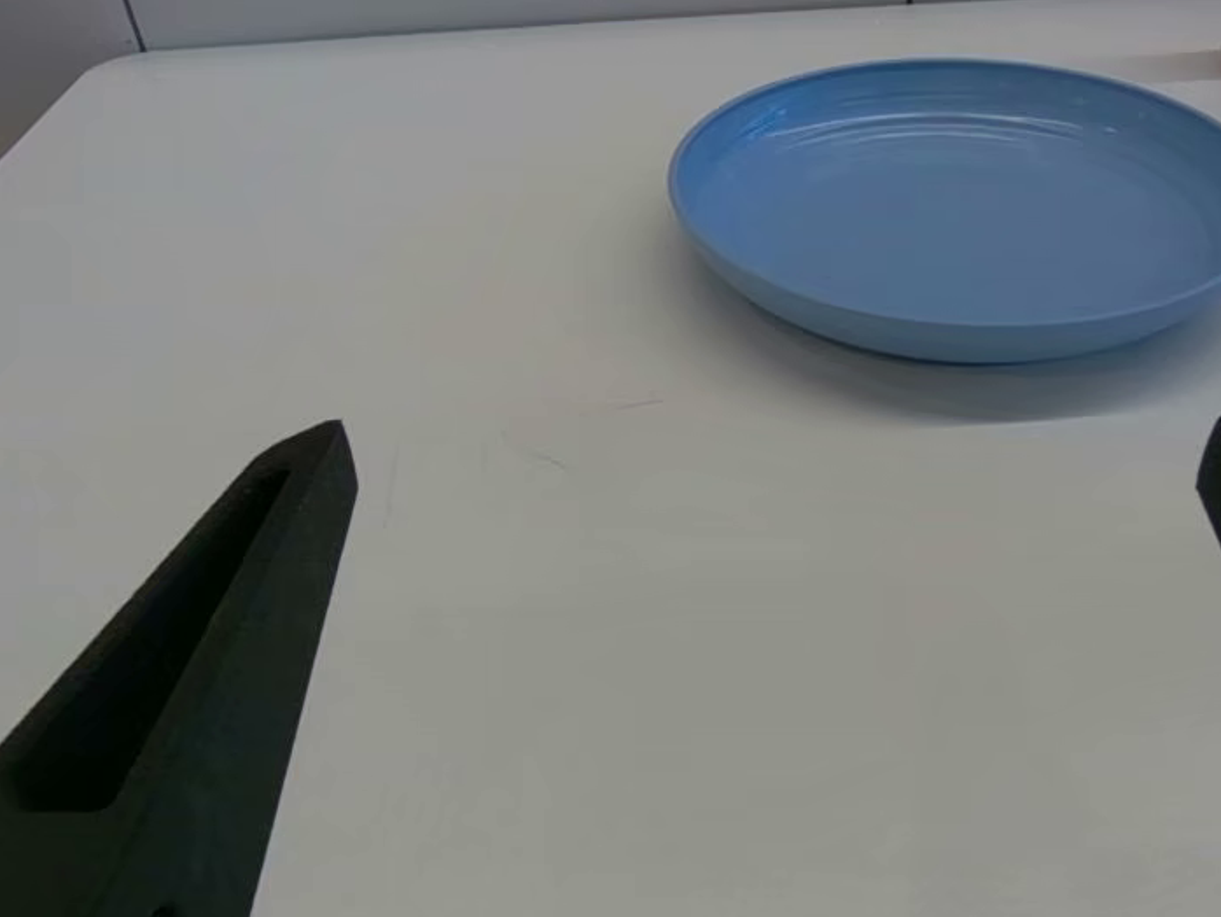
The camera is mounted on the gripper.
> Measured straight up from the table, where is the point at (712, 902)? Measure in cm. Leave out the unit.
0.0
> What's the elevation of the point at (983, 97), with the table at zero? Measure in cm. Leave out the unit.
1.8
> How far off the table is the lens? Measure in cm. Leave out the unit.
19.4
